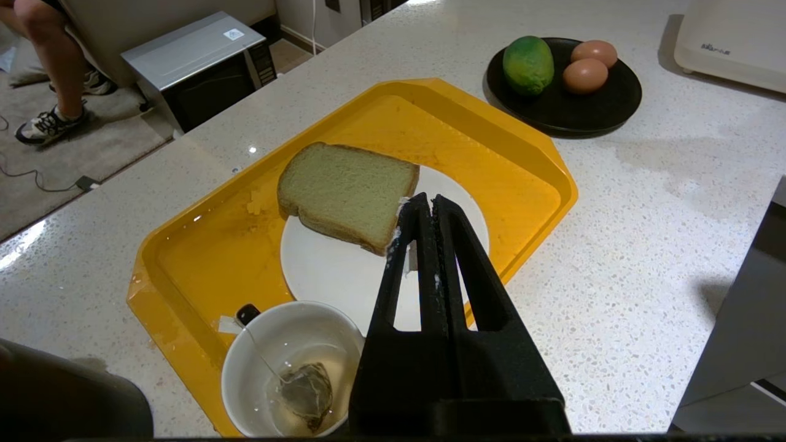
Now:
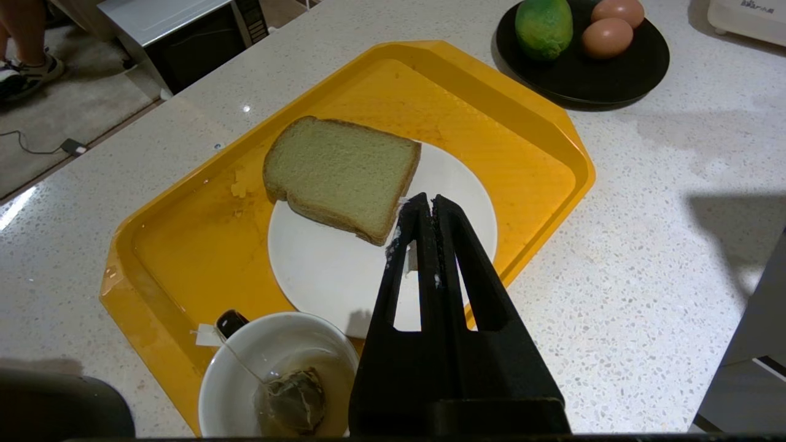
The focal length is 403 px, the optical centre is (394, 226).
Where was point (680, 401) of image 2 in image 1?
[662, 395]
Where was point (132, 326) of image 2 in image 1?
[156, 325]
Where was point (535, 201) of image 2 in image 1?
[524, 216]
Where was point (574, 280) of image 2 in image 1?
[561, 287]
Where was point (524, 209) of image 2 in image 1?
[514, 224]
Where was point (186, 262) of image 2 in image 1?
[205, 271]
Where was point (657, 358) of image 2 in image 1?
[640, 357]
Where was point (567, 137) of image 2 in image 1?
[551, 160]
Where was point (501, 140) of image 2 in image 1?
[493, 164]
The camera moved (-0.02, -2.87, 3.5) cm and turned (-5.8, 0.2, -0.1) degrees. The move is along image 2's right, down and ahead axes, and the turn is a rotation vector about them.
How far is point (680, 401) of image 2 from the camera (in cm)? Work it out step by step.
Same point in image 1: (662, 395)
Lens distortion: small
Without the rotation = (662, 395) rotated by (5.8, -0.2, 0.1) degrees = (650, 349)
Disparity in y = 349 - 401 = -52 px
Pixels from centre = 349 - 226 = 123 px
Depth = (focal length * move down - pixels from centre * move ahead) / disparity = (403 * (-2.87) - 123 * 3.5) / (-52) = (-1156.61 - 430.5) / (-52) = -1587.11 / (-52) = 30.5 cm
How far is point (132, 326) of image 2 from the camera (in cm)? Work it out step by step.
Same point in image 1: (156, 325)
Lens distortion: small
Without the rotation = (156, 325) rotated by (5.8, -0.2, 0.1) degrees = (159, 282)
Disparity in y = 282 - 326 = -44 px
Pixels from centre = 282 - 226 = 56 px
Depth = (focal length * move down - pixels from centre * move ahead) / disparity = (403 * (-2.87) - 56 * 3.5) / (-44) = (-1156.61 - 196) / (-44) = -1352.61 / (-44) = 30.7 cm
